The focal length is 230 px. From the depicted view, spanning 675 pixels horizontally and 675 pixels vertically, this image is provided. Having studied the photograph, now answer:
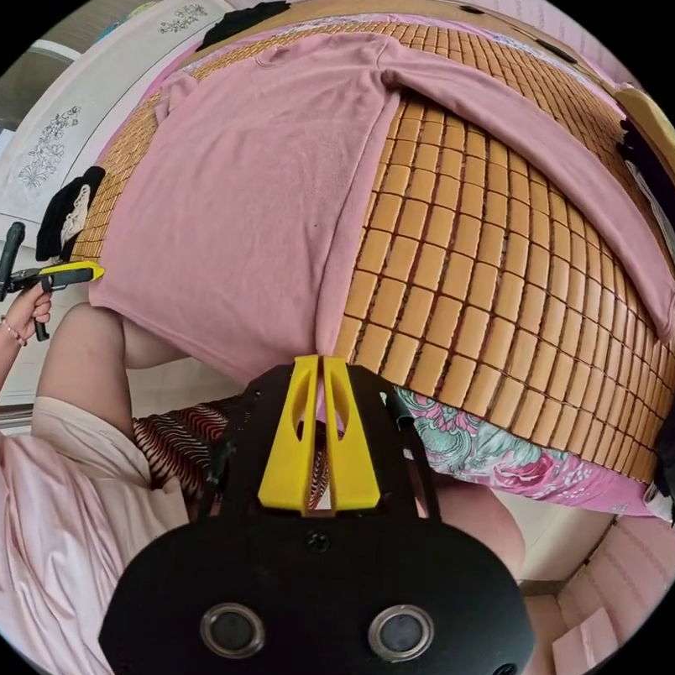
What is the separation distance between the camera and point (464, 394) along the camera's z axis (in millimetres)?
172

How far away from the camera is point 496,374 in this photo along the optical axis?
0.167 m

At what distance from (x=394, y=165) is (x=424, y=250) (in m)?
0.100

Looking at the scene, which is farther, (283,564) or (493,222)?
(493,222)

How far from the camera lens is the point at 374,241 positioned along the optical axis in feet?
0.650

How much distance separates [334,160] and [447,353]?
0.687 ft

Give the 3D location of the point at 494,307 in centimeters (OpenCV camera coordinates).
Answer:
(13.2, -2.7, 17.5)

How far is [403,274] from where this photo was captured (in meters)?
0.190

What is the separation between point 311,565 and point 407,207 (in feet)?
0.791

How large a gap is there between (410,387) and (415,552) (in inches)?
5.90

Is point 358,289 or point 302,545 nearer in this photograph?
point 302,545

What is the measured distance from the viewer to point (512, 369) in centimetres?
16.5

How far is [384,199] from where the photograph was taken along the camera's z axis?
199 millimetres

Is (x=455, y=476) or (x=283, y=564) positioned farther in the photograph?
(x=455, y=476)

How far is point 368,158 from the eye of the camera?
0.191 meters

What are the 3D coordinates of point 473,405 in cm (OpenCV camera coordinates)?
(11.2, 5.3, 16.9)

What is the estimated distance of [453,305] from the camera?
0.588ft

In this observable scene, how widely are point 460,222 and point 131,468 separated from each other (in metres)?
0.458

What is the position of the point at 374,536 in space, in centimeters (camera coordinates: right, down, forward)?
(1.0, 4.5, 4.2)

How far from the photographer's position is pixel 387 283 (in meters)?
0.192

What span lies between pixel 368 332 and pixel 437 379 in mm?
68
